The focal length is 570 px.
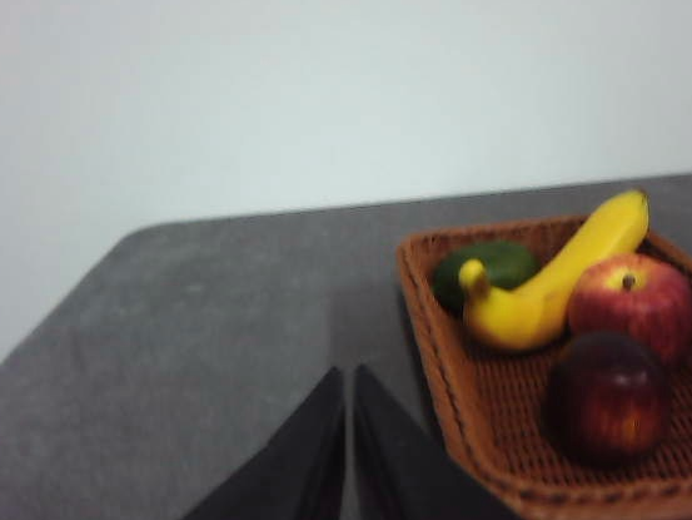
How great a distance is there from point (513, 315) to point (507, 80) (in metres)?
0.43

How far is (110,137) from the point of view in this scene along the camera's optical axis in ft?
2.27

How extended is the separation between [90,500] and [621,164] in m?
0.71

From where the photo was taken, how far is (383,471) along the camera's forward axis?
0.08 meters

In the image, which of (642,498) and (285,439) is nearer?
(285,439)

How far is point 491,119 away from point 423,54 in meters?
0.12

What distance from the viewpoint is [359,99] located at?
690 millimetres

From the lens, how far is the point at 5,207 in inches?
28.27

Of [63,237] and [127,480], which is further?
[63,237]

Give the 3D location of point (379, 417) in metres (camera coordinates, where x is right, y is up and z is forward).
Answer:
(0.006, -0.027, 0.097)

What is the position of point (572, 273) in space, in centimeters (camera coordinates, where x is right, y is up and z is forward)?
(15.3, -0.9, 38.3)

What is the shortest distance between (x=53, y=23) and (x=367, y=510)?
0.70 metres

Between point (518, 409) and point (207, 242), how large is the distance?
17.41 inches

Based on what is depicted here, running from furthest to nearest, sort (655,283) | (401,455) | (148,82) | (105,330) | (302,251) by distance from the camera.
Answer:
(148,82) > (302,251) > (105,330) > (655,283) > (401,455)

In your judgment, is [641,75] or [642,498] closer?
[642,498]

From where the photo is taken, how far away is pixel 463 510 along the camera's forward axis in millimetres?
72

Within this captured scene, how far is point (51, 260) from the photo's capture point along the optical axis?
749 millimetres

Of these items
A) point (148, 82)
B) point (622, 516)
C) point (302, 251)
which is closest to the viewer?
point (622, 516)

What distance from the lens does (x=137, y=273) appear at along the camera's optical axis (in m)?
0.61

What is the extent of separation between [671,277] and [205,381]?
1.016 ft

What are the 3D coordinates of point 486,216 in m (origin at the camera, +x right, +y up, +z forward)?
(0.166, 0.052, 0.669)

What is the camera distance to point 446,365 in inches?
11.71

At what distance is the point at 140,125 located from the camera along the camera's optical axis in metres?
0.69
